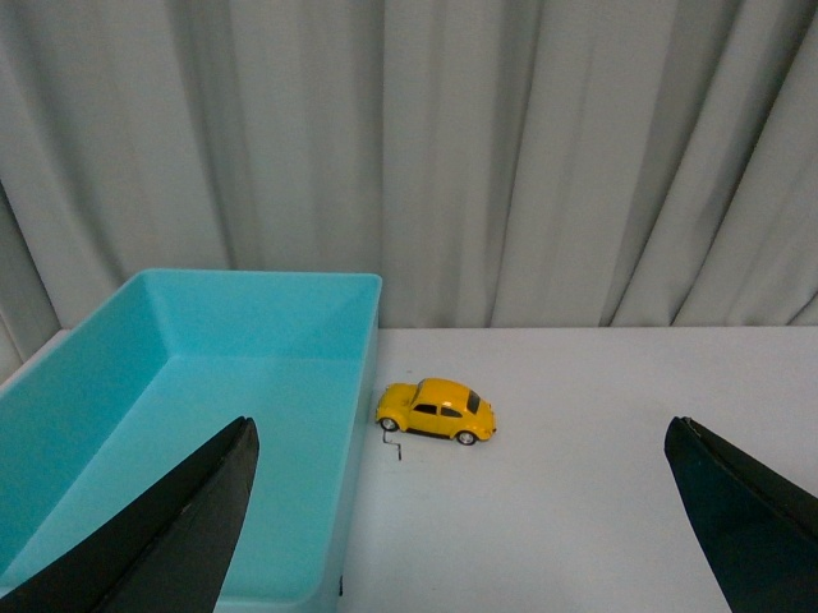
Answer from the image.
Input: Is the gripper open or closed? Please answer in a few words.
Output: The gripper is open.
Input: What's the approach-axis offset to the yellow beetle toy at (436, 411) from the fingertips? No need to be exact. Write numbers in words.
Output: Ten inches.
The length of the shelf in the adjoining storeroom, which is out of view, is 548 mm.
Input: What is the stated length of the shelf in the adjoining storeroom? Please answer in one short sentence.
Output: The stated length of the shelf is 548 mm.
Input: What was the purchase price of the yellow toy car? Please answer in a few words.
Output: The photo cannot tell.
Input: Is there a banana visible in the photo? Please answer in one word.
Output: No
